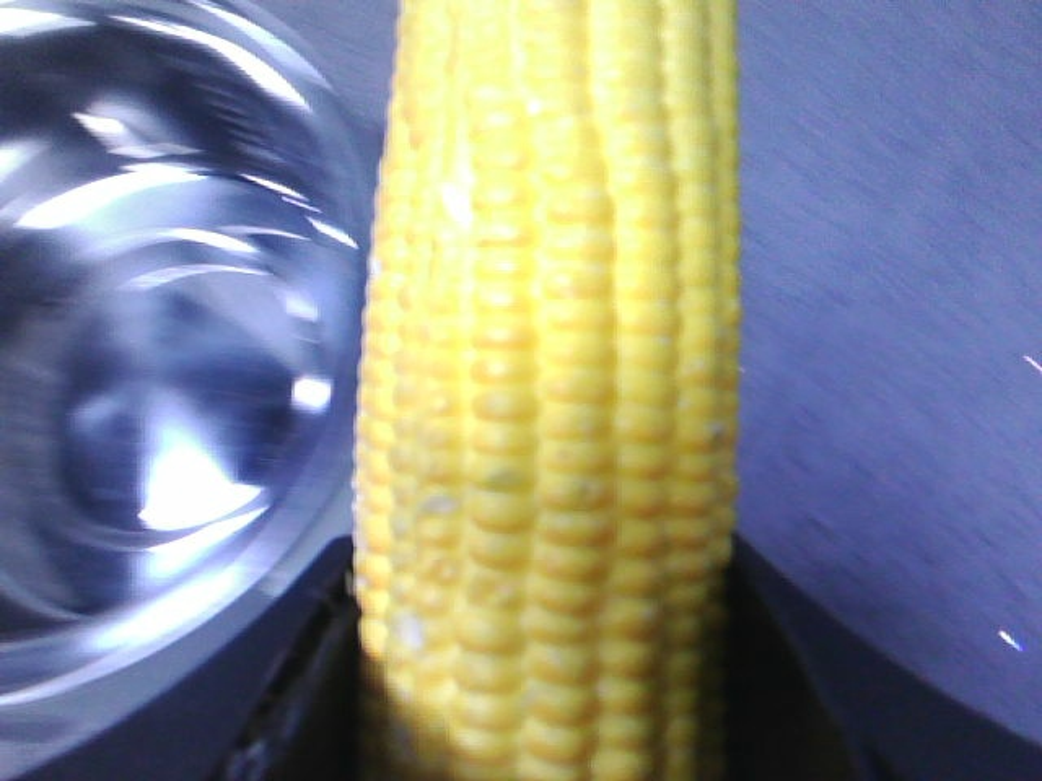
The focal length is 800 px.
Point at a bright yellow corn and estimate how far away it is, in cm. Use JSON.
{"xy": [547, 394], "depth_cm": 7.8}
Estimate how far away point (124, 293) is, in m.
0.324
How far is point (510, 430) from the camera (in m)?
0.078
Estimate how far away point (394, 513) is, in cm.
8.4
